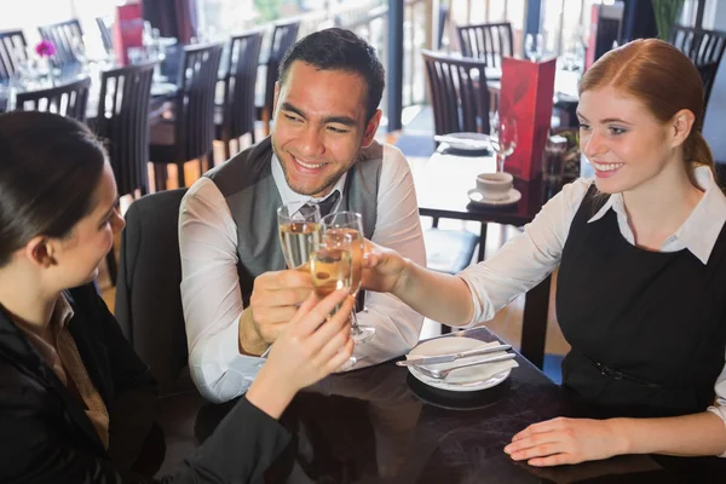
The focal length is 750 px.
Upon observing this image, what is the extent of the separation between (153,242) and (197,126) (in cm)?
285

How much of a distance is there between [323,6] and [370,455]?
20.3 feet

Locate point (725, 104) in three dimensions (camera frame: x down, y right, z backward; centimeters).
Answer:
(-88, 233, -485)

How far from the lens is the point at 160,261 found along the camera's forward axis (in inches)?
64.0

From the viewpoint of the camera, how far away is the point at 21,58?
16.1 ft

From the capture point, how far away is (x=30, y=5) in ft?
20.2

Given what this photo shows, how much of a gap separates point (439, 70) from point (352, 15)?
318cm

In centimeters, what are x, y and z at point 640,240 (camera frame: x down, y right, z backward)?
(0, 59, -161)

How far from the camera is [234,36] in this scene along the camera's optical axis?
475cm

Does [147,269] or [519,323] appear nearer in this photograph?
[147,269]

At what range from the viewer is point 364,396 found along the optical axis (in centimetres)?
137

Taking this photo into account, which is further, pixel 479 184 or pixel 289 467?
pixel 479 184

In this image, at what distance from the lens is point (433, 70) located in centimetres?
395

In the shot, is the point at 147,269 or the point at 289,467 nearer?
the point at 289,467

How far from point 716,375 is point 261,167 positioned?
108 cm

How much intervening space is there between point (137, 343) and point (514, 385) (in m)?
0.80

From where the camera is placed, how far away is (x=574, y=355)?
1707mm

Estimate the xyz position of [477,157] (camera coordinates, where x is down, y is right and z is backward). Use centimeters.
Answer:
(-34, 46, -301)

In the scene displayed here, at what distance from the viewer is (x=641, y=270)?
156 cm

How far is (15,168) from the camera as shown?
1.06 m

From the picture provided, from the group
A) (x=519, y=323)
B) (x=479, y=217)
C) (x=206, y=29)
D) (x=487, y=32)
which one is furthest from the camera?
(x=206, y=29)

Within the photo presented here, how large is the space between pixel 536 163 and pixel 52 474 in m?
2.03

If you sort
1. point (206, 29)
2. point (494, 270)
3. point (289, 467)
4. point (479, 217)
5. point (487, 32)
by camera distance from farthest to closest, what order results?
point (206, 29), point (487, 32), point (479, 217), point (494, 270), point (289, 467)
